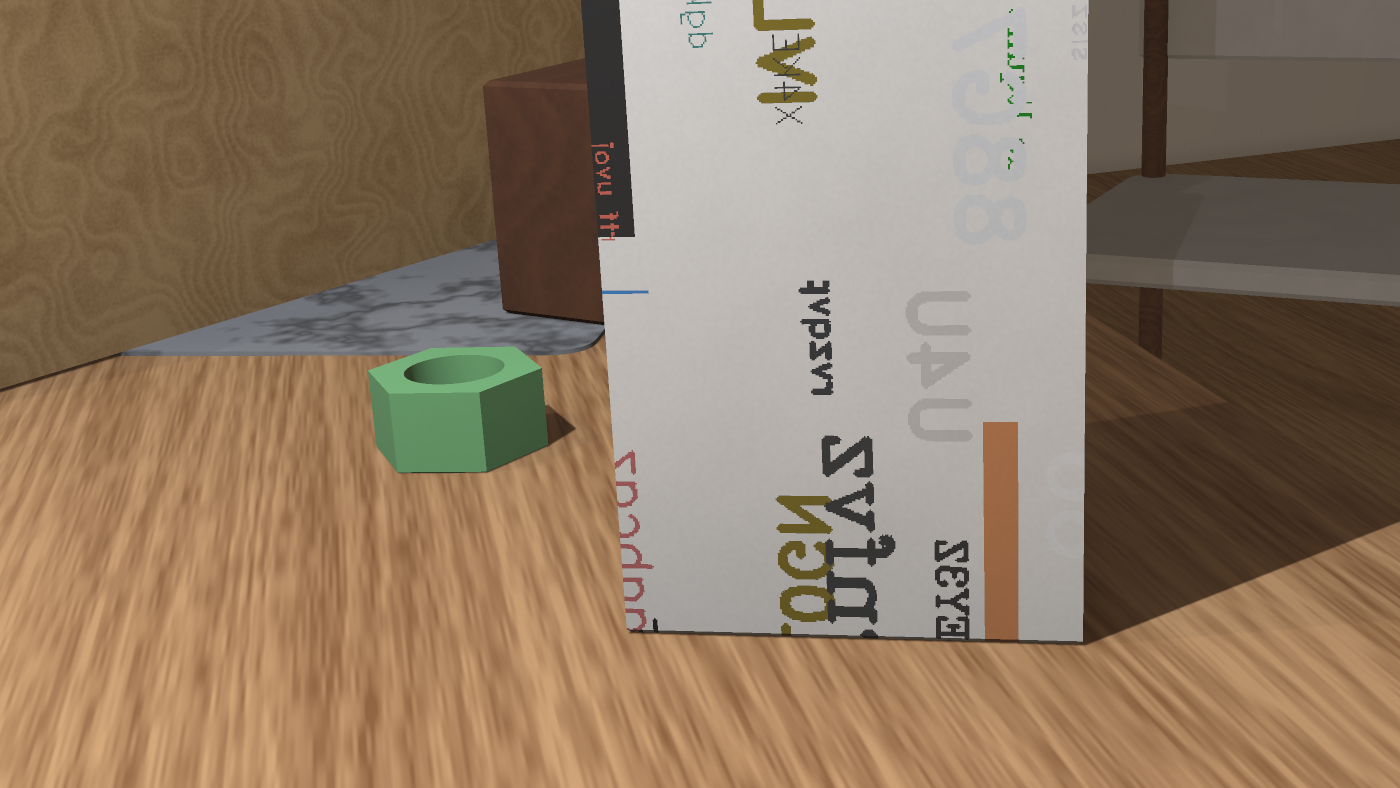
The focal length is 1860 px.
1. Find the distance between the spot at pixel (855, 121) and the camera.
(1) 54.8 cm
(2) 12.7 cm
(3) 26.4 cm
3
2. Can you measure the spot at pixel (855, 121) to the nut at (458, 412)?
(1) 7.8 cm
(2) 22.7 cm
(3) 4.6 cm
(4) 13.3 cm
4
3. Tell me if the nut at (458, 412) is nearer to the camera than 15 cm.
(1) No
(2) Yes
1
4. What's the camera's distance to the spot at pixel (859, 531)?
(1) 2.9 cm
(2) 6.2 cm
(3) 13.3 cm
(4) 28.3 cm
4
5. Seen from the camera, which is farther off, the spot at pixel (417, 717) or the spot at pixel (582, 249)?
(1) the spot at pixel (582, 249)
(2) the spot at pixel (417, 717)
1
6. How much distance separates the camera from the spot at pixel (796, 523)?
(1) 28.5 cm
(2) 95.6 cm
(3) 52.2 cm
1
